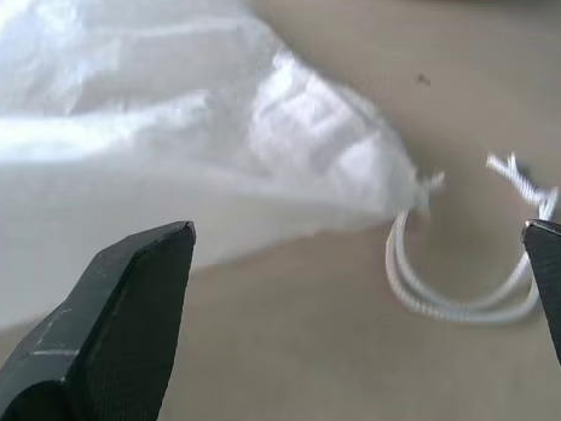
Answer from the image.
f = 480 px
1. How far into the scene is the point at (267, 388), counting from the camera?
124 mm.
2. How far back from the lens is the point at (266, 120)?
171 mm.
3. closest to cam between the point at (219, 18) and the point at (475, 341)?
The point at (475, 341).
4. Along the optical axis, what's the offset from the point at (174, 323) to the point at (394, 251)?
67 mm.
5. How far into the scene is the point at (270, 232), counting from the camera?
158 mm.
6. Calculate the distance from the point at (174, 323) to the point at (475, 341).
92 mm.
